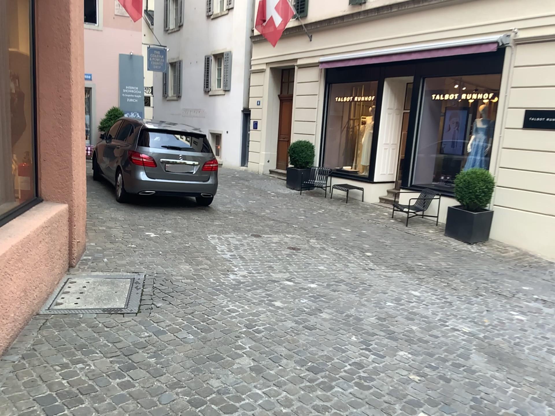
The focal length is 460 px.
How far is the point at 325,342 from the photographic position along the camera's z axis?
3.43m

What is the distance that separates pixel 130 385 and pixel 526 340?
3.44m

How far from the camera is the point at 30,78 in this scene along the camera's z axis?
4.25 m

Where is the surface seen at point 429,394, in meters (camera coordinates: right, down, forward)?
(0.96, 1.15, 2.86)

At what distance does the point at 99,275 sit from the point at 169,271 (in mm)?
665

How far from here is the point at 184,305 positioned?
3842 mm

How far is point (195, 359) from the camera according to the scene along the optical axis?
2.94 metres

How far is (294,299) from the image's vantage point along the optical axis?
14.3ft

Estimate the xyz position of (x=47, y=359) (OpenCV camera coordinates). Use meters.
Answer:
(-1.34, 0.90, 2.76)

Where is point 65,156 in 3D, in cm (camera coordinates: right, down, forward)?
(-198, -50, 442)

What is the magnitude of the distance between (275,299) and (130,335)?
147cm

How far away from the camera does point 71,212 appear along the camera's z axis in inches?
180

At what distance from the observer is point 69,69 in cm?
428

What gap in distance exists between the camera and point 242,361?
296 centimetres

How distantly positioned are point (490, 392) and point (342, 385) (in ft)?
3.31

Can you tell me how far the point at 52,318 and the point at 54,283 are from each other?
0.65m

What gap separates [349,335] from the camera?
3627 millimetres
